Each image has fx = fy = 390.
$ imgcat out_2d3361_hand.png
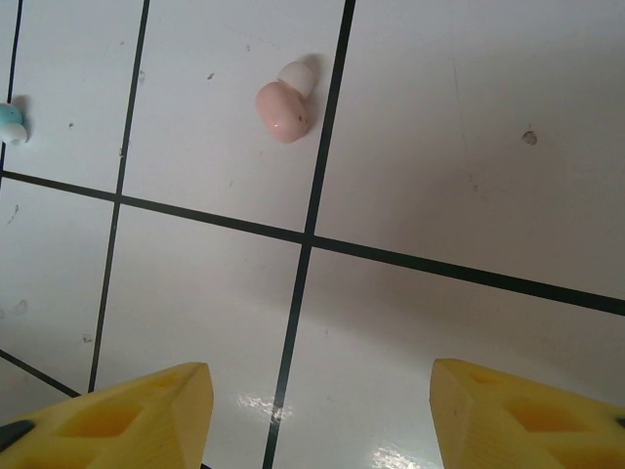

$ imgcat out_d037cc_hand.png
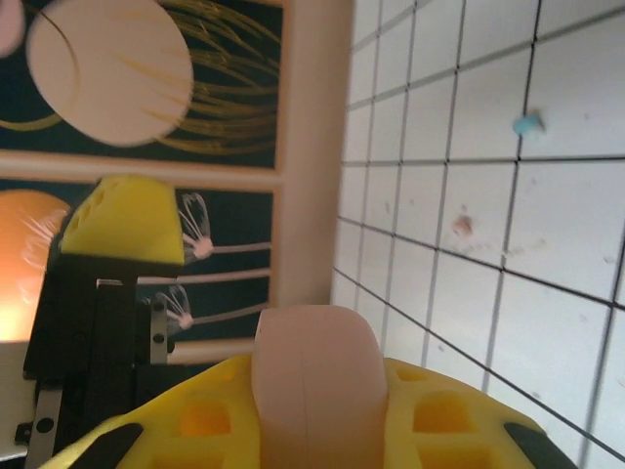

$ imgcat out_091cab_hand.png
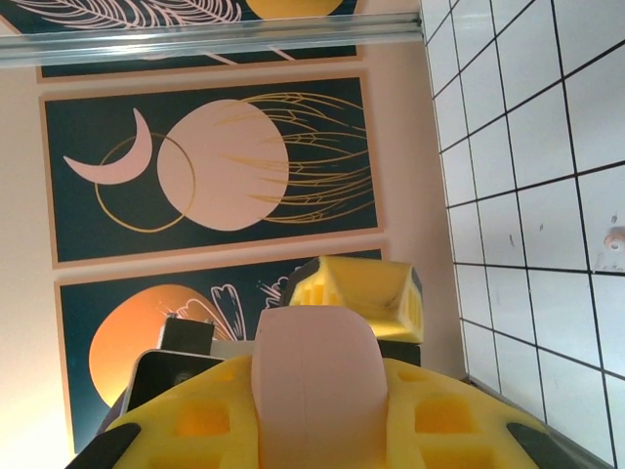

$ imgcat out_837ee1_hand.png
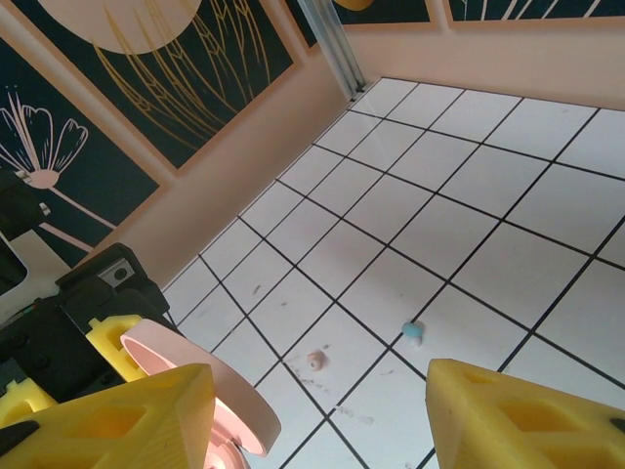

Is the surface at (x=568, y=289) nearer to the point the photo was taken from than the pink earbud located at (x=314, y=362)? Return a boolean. True
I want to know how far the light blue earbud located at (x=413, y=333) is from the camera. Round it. 41 centimeters.
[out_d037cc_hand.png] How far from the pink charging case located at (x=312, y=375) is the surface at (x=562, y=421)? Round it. 33 centimeters.
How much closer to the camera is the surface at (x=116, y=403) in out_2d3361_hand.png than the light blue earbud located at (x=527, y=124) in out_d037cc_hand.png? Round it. 26 centimeters.
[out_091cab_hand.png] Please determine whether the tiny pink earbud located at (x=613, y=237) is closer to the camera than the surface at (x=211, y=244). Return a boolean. True
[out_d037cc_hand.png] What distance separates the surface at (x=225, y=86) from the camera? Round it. 72 centimeters.
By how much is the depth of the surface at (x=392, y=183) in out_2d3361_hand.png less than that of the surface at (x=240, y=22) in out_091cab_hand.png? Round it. 61 centimeters.
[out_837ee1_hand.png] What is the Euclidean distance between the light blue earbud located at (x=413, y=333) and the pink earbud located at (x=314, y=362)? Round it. 12 centimeters.
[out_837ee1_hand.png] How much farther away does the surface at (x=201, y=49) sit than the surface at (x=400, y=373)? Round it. 25 centimeters.
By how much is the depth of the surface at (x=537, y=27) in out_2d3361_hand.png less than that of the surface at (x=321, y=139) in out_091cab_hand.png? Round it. 66 centimeters.
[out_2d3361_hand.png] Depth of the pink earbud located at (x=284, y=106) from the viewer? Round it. 13 centimeters.
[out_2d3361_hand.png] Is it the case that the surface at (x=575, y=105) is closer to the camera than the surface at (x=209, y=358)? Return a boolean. True
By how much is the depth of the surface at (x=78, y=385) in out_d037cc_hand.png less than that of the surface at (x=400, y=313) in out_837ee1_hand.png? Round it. 27 centimeters.
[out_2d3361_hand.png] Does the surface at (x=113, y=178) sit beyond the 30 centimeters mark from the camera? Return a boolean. False
